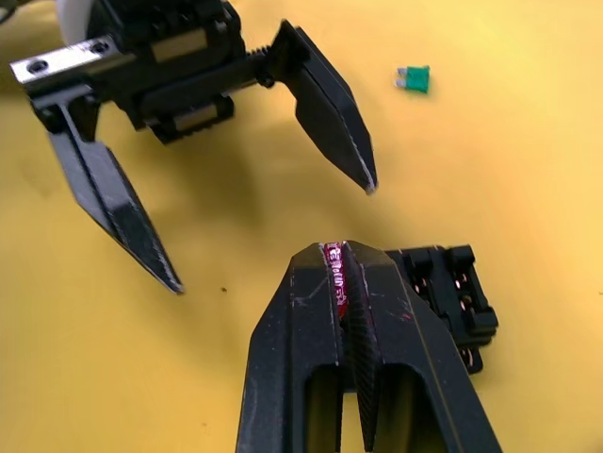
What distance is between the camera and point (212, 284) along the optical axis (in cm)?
14.9

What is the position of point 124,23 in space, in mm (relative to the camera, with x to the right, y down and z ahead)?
(-57, -65, 120)

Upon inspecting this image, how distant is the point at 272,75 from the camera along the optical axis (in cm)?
16.3

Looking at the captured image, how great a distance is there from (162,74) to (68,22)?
4.0cm

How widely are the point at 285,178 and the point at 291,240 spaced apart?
0.03 m

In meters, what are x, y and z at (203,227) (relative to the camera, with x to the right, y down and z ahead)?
(-0.042, 0.002, 0.161)

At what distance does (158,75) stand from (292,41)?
0.05 m

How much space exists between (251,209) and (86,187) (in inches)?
2.66

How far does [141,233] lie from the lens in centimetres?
11.3

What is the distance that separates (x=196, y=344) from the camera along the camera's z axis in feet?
0.45

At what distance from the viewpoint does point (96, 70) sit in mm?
126

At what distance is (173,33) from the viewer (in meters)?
0.13

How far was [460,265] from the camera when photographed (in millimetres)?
135

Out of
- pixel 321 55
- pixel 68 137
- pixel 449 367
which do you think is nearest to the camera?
pixel 449 367

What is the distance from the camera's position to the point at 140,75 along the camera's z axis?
13.6 centimetres

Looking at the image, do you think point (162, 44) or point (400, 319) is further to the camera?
point (162, 44)

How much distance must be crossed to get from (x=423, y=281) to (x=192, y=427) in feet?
0.31

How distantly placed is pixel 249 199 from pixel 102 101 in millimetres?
68

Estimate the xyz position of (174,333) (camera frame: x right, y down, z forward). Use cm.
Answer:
(-4.7, 4.1, 13.9)

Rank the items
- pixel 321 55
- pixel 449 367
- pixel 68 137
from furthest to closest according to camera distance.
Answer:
pixel 321 55, pixel 68 137, pixel 449 367

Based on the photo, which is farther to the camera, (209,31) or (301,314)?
(209,31)

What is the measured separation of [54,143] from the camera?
0.12 meters

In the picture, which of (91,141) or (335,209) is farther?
(335,209)
